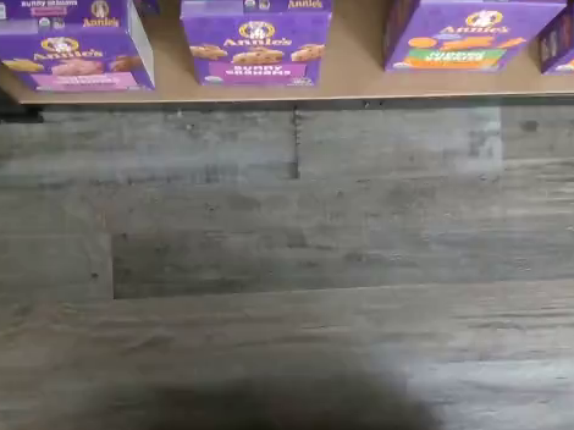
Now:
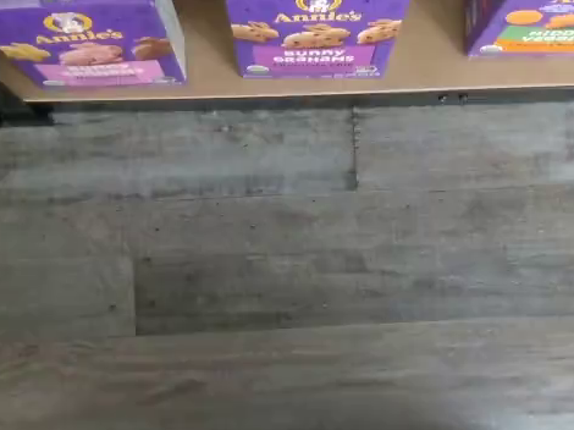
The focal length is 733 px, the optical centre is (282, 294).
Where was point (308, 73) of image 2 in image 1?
[255, 83]
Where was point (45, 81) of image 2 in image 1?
[38, 87]
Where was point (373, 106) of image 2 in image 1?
[311, 110]
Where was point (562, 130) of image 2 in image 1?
[466, 131]
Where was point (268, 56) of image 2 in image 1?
[221, 70]
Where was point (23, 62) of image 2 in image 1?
[22, 73]
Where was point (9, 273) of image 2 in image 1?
[6, 246]
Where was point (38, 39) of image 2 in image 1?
[35, 56]
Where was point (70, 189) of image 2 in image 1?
[57, 177]
